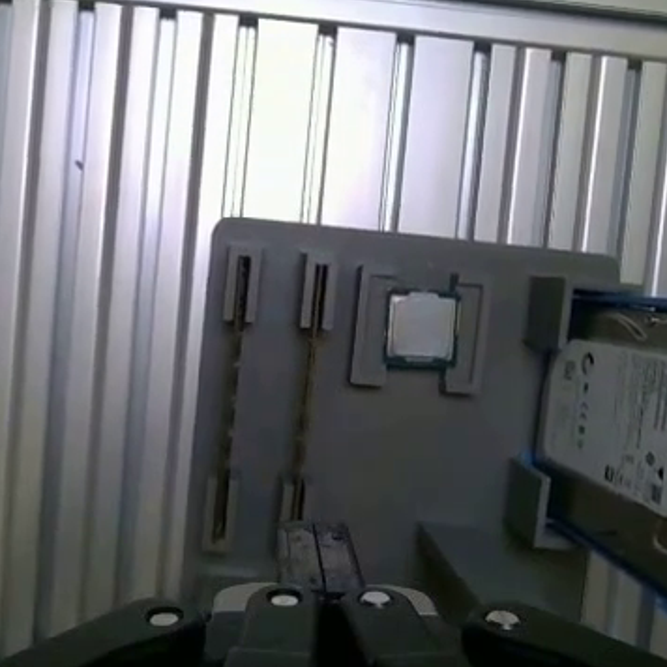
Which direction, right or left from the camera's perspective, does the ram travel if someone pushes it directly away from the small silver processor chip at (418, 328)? left
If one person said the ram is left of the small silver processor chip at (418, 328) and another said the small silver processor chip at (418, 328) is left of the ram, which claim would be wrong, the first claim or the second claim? the second claim
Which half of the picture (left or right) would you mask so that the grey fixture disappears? right
